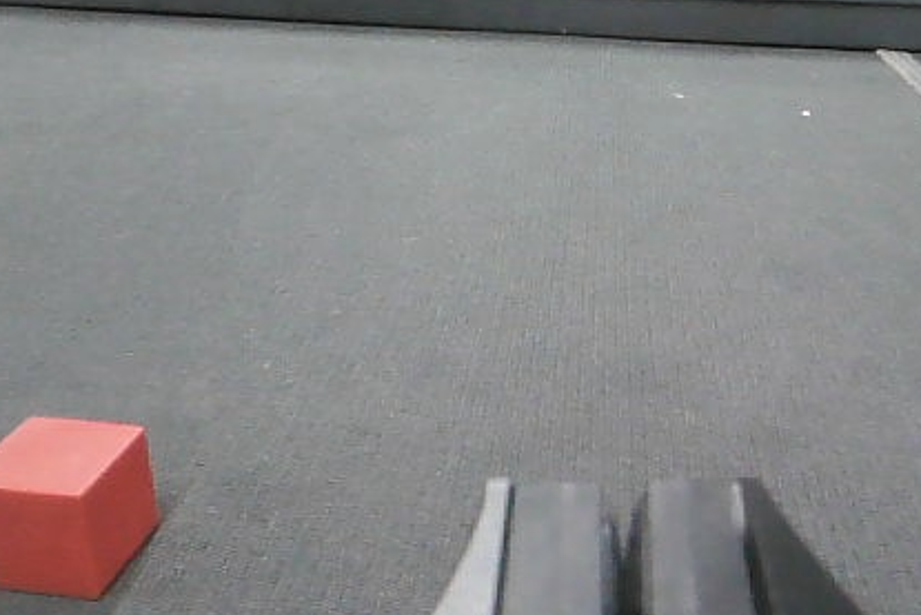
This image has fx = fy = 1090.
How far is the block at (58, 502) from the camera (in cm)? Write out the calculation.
Physical span ≈ 5.1 cm
Edges: (58, 418), (58, 596)
Apparent span = 596 − 418 = 178 px
Distance = focal length × physical span / apparent span = 1090 × 5.1 / 178 = 31.2 cm
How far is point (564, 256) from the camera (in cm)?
54.1
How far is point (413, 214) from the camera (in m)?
0.583
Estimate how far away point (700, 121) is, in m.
0.761
